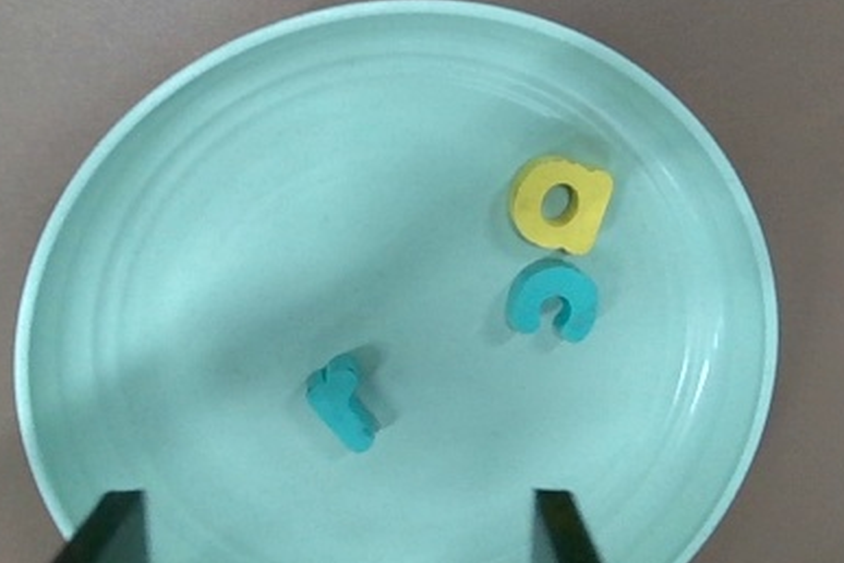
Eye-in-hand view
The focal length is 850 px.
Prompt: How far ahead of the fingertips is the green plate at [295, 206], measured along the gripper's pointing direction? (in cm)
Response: 6.8cm

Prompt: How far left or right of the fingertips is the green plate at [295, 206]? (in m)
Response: left 0.016m

